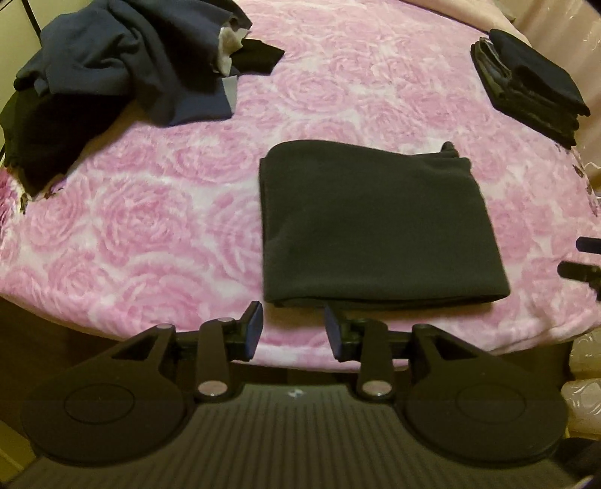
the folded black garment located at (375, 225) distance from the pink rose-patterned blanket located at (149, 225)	26cm
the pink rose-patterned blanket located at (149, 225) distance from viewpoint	31cm
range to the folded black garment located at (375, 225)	28cm
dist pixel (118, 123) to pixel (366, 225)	41cm
